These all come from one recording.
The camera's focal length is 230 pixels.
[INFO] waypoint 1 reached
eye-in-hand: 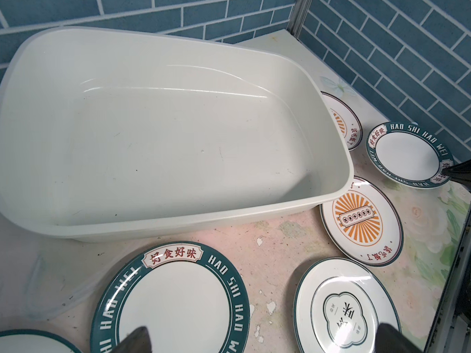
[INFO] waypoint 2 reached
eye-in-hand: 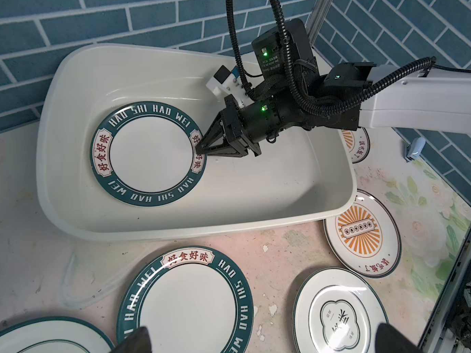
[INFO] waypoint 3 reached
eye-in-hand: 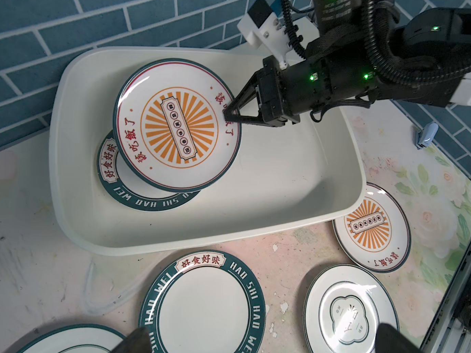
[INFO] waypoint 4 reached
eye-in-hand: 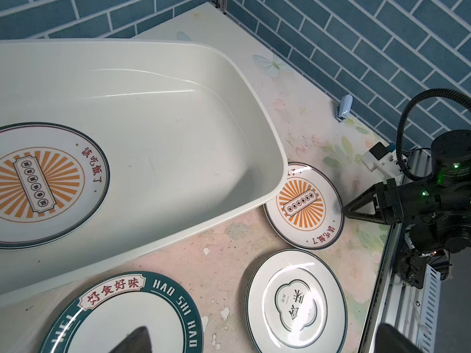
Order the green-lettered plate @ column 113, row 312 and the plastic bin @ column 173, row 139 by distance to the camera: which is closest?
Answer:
green-lettered plate
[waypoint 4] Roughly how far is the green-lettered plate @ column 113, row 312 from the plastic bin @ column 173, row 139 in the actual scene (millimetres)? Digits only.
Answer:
276
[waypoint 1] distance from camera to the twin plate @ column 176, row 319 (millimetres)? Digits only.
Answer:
285
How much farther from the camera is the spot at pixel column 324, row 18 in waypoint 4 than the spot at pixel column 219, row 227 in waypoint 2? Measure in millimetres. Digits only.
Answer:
324
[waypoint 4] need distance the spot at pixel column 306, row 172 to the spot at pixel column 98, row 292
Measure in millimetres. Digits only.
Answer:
412
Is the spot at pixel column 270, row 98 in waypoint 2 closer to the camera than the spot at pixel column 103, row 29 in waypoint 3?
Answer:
Yep.
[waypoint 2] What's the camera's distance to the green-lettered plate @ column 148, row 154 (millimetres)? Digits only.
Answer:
431
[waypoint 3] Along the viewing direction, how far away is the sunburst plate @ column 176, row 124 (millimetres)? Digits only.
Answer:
362
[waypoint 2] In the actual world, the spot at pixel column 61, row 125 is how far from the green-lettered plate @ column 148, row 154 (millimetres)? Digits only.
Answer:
118
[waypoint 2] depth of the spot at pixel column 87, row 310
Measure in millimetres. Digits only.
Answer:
313
